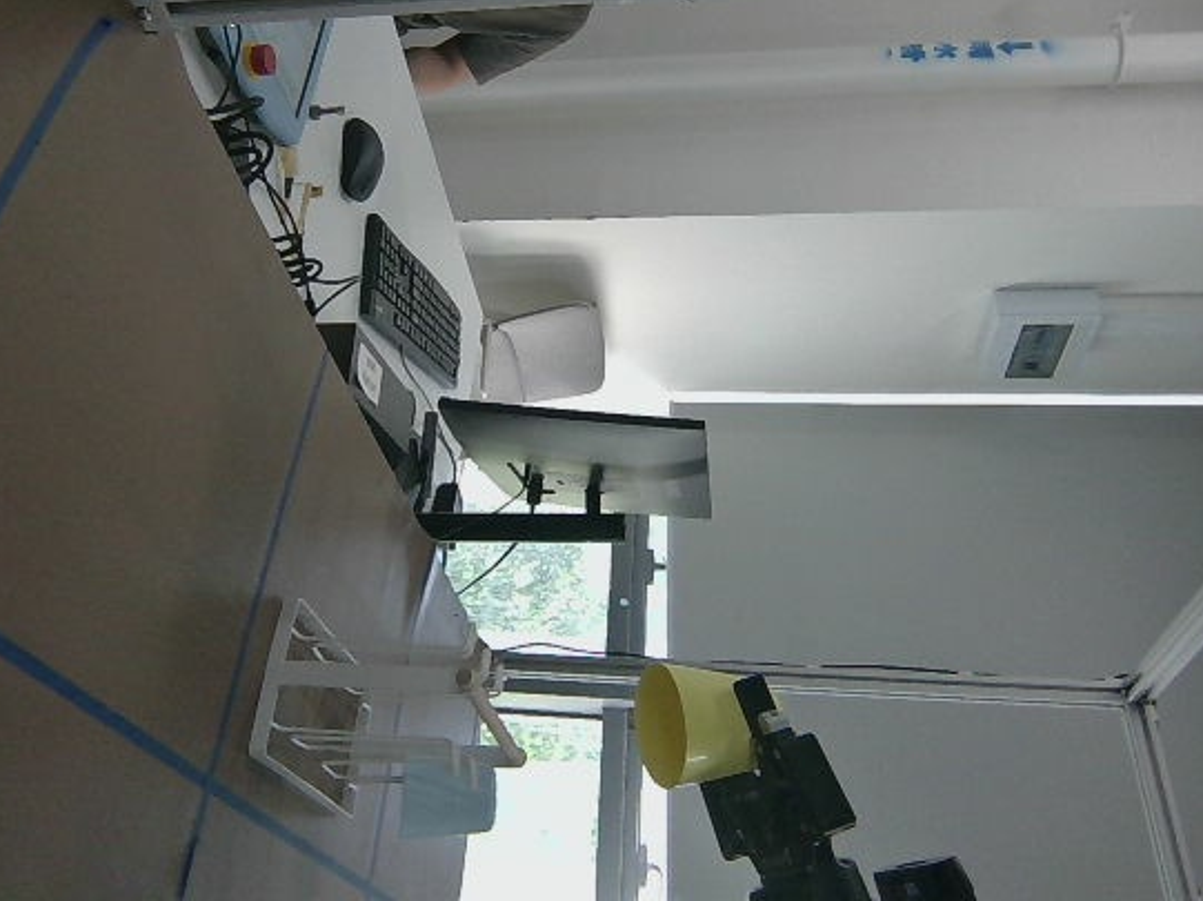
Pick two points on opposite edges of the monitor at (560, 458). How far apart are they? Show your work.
True span: about 31.3 cm
Opposite edges: (466, 450), (707, 471)
Apparent span = sqrt((707 - 466)^2 + (471 - 450)^2) = 242 px
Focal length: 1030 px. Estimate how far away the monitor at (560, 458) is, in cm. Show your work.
Distance from the camera = focal length * true span / apparent span = 1030 * 31.3 / 242 = 133.2 cm
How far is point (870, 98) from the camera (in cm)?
254.9
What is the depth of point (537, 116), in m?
2.718
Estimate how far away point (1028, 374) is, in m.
2.776
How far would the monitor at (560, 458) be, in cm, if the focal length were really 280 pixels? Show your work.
Distance from the camera = focal length * true span / apparent span = 280 * 31.3 / 242 = 36.2 cm
